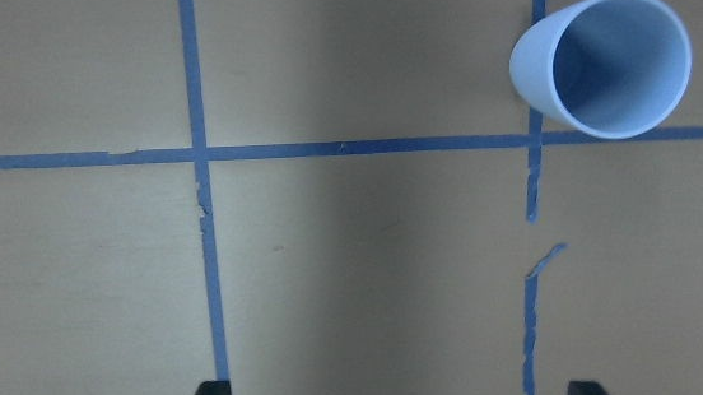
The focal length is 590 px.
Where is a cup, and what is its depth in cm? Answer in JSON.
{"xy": [603, 66], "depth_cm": 39.0}
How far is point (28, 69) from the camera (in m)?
0.401
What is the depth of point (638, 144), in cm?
43.2
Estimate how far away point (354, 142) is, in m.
0.422
